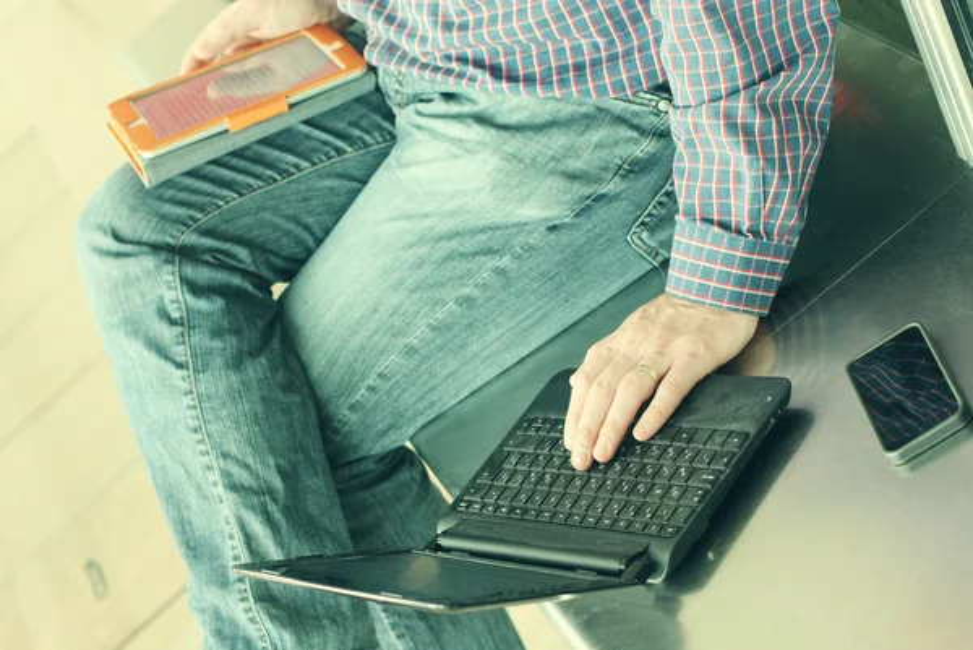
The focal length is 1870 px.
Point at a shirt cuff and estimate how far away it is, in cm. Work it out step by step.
Location: (725, 269)
Opposite edges: (670, 260), (782, 277)
Size in pixels = √((782 - 670)² + (277 - 260)²) = 113 px
True size ≈ 8.2 cm
Distance from the camera = focal length · true size / size in pixels = 1870 · 8.2 / 113 = 135.7 cm
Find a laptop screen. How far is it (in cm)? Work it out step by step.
Location: (437, 581)
Opposite edges: (242, 568), (621, 584)
Size in pixels = √((621 - 242)² + (584 - 568)²) = 379 px
True size ≈ 24.4 cm
Distance from the camera = focal length · true size / size in pixels = 1870 · 24.4 / 379 = 120.4 cm
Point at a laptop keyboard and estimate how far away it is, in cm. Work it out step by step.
Location: (608, 487)
Opposite edges: (456, 500), (728, 467)
Size in pixels = √((728 - 456)² + (500 - 467)²) = 274 px
True size ≈ 18.2 cm
Distance from the camera = focal length · true size / size in pixels = 1870 · 18.2 / 274 = 124.2 cm
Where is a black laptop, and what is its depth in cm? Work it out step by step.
Location: (565, 508)
Opposite edges: (248, 576), (788, 396)
Size in pixels = √((788 - 248)² + (576 - 396)²) = 569 px
True size ≈ 37.4 cm
Distance from the camera = focal length · true size / size in pixels = 1870 · 37.4 / 569 = 122.9 cm
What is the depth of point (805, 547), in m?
1.171
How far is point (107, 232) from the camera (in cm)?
157.8
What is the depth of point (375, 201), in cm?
154.9
